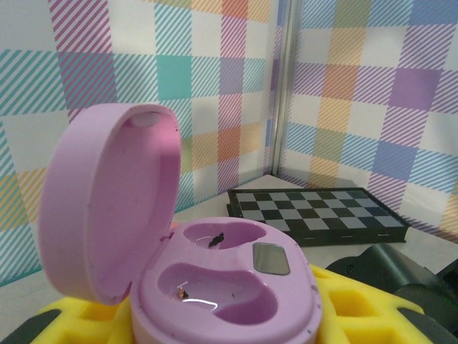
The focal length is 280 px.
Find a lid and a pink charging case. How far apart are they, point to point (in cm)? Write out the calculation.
Lid: at (110, 188), depth: about 6.6 cm
Pink charging case: at (110, 246), depth: about 6.7 cm
Offset in the image plane: about 1.4 cm
Depth offset = 6.7 - 6.6 = 0.1 cm
Straight-line distance = sqrt(offset in the image plane^2 + depth offset^2) = sqrt(1.4^2 + 0.1^2) = 1.4 cm
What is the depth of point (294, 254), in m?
0.07
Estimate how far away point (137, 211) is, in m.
0.08
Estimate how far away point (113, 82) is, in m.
0.50
